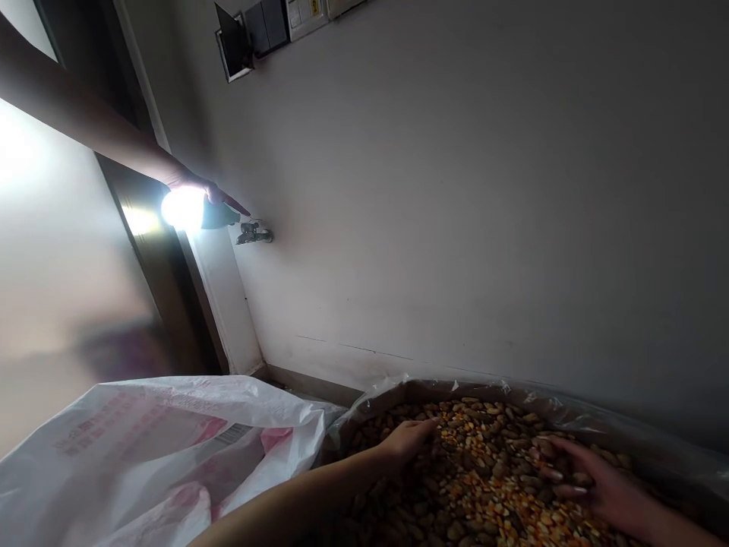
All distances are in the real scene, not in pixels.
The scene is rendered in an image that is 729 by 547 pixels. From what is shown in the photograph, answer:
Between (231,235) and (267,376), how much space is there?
70.6 centimetres

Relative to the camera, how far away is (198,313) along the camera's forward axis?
2.149 ft

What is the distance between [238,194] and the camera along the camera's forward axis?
61.2cm

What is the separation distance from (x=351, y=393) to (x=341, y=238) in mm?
611

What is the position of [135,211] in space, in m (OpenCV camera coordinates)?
(-0.548, -0.197, 0.509)

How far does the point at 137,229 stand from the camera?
0.523 m

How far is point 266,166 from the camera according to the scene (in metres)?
0.591

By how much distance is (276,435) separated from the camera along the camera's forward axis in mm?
426

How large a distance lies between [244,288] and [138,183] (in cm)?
45.1

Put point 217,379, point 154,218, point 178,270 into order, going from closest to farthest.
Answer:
1. point 217,379
2. point 154,218
3. point 178,270

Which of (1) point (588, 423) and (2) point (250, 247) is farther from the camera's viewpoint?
(2) point (250, 247)

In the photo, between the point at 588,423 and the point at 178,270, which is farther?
the point at 178,270

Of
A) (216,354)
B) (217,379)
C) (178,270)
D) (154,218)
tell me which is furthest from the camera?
(216,354)

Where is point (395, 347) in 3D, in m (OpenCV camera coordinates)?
(0.072, 0.243, 0.609)

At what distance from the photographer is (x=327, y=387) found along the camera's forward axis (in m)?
0.766

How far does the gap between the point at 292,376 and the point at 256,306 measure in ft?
1.151

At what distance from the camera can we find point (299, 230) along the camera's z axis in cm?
61.1

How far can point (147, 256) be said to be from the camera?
1.805ft

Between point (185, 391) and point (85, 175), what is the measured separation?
623 millimetres

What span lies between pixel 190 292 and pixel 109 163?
435 mm

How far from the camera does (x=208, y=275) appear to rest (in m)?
0.644

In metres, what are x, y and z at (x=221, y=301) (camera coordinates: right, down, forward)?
(-0.443, 0.116, 0.695)

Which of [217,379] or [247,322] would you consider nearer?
[217,379]
